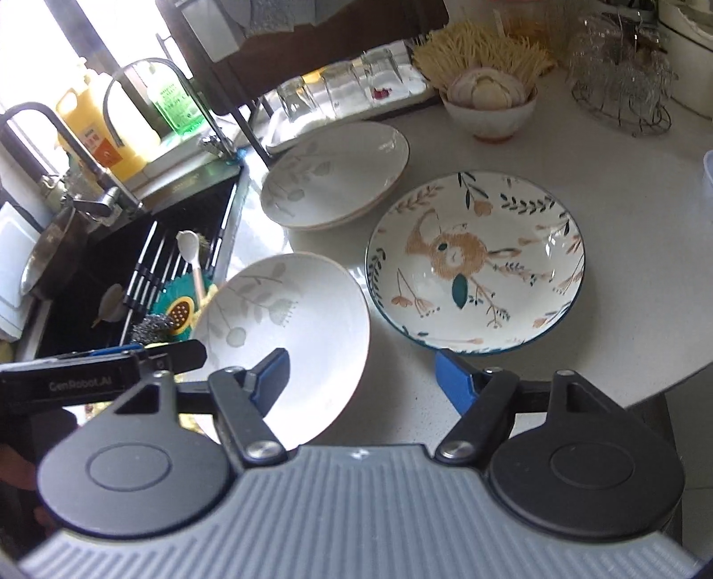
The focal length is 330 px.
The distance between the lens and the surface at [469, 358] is 233 mm.
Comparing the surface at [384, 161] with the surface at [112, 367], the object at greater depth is the surface at [384, 161].
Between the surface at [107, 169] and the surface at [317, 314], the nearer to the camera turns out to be the surface at [317, 314].
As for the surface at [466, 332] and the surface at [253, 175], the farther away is the surface at [253, 175].
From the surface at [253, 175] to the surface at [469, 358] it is 423 mm.
